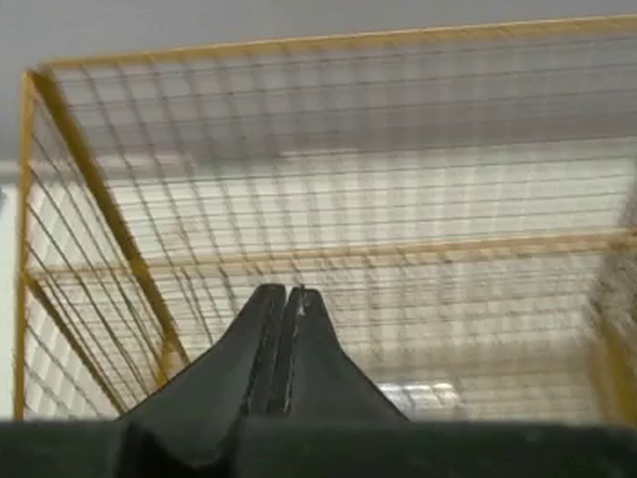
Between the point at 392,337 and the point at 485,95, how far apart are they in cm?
19.7

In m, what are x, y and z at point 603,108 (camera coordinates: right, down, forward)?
(0.210, -0.096, 0.523)

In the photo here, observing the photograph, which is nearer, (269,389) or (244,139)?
(269,389)

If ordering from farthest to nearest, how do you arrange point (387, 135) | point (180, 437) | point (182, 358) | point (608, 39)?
1. point (387, 135)
2. point (608, 39)
3. point (182, 358)
4. point (180, 437)

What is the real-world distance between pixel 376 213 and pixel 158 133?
0.593ft

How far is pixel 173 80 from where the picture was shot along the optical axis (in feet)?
1.67

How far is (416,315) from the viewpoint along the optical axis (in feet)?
1.48

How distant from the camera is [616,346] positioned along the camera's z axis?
0.41 m

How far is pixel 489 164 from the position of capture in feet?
1.73

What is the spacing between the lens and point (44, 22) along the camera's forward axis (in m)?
0.48

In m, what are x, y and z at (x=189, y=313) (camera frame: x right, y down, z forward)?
(-0.084, 0.048, 0.463)

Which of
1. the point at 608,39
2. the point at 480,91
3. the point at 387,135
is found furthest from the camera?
the point at 387,135

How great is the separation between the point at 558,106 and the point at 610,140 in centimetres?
4.8

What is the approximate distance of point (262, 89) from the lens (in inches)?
20.07

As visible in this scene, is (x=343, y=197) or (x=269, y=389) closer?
(x=269, y=389)

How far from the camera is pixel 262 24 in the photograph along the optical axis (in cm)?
47.4

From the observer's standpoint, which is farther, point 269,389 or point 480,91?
point 480,91

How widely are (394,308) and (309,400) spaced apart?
0.37m

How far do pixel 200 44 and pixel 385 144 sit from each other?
161 mm

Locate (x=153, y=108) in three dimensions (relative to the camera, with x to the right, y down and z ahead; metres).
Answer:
(-0.124, -0.098, 0.530)

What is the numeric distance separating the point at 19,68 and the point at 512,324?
0.39 m

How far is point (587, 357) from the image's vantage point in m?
0.42

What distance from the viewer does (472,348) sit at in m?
0.43
